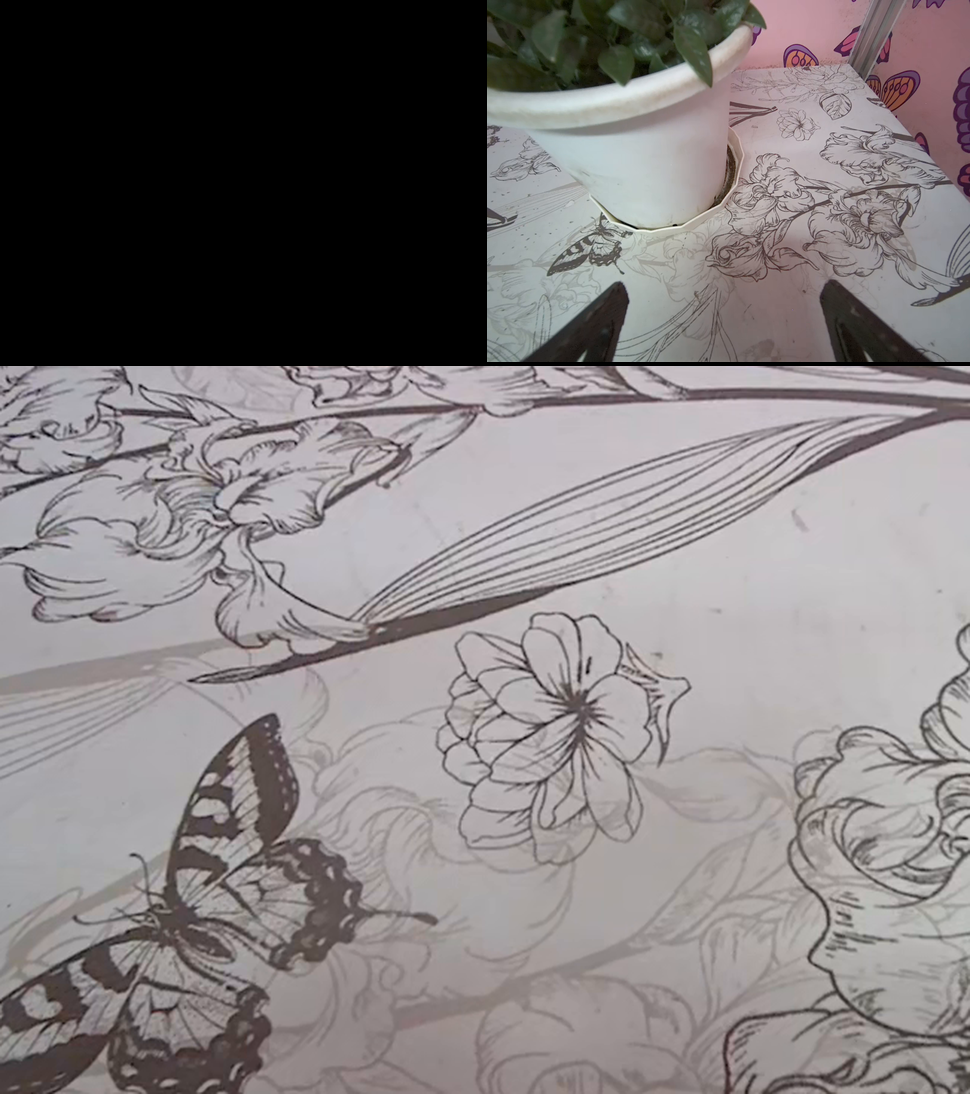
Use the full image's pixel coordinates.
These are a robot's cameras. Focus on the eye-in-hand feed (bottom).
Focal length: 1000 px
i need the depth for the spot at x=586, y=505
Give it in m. About 0.263 meters.
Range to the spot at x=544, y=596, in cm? About 24.5 centimeters.
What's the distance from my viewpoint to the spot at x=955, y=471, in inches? About 9.9 inches.
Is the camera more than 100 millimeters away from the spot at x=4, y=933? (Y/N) Y.
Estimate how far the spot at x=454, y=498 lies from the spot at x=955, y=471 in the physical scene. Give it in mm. About 136 millimeters.
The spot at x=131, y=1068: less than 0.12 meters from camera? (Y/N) N.
